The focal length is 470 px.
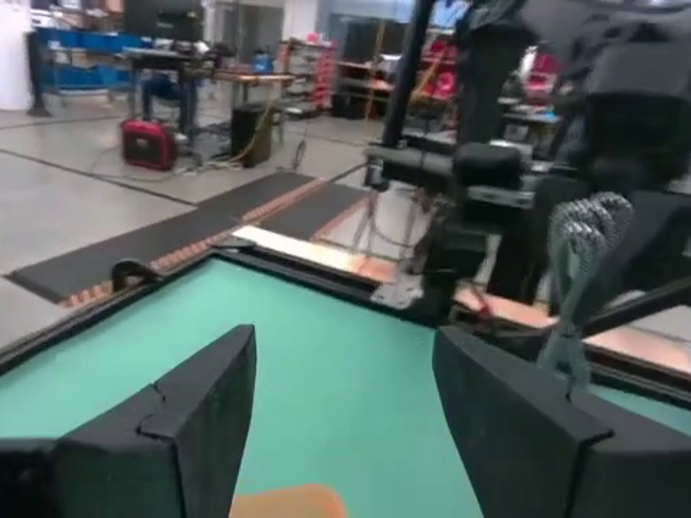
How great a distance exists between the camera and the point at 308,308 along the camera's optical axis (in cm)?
80.7

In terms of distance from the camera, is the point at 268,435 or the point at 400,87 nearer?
the point at 268,435

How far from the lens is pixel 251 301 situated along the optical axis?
780 mm

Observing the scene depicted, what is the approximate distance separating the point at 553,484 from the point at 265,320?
2.269ft

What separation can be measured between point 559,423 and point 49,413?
539 millimetres

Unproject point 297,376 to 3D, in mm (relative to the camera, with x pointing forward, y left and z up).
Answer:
(620, 66, -157)

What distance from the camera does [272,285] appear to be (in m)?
0.851

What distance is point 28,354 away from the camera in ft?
1.710

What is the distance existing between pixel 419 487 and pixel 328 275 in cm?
45.2

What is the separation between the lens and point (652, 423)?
6.5cm

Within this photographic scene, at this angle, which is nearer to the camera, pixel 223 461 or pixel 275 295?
pixel 223 461

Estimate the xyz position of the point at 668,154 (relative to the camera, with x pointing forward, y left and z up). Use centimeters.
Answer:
(30.6, -20.0, 6.5)

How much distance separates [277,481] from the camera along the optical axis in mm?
456

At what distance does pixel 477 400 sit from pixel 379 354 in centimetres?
64.0

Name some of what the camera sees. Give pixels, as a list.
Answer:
- grey cable (586,236)

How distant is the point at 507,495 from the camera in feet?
0.257

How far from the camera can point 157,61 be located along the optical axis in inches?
178.64

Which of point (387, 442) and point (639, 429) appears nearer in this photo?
point (639, 429)
